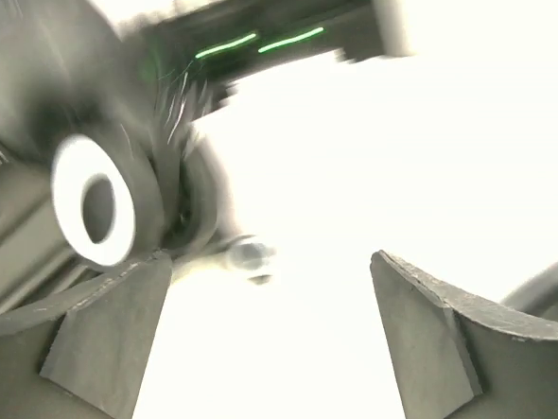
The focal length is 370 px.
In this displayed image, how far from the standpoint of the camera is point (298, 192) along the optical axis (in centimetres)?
49.2

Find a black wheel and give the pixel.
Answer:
(92, 204)

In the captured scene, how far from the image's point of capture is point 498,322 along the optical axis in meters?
0.071

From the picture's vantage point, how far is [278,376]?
403mm

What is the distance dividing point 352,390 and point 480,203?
0.310 m

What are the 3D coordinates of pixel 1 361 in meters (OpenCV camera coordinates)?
(-0.048, 0.026, 0.063)

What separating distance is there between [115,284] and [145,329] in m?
0.029

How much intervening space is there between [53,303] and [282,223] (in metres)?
0.386

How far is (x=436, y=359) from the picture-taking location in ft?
0.289

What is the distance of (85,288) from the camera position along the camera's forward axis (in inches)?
3.98

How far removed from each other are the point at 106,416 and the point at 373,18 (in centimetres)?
23.3

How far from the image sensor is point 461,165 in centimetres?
53.4

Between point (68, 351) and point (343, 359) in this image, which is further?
point (343, 359)

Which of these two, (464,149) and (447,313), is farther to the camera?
(464,149)

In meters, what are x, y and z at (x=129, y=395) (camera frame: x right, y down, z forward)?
(-0.046, 0.058, 0.113)

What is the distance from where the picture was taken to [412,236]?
487 millimetres

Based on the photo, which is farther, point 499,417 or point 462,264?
point 462,264

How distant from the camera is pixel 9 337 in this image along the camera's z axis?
65mm
